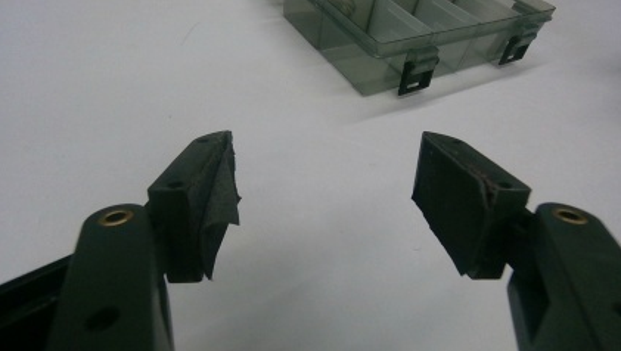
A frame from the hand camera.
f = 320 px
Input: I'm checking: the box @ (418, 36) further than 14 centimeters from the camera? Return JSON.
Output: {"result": true}
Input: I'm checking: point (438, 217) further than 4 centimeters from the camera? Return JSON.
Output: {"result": true}
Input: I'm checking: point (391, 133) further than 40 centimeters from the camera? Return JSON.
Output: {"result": false}
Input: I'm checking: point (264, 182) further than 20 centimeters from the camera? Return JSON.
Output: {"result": false}
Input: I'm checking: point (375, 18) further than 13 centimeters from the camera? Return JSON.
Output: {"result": true}
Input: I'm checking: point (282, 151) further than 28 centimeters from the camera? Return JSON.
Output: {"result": false}
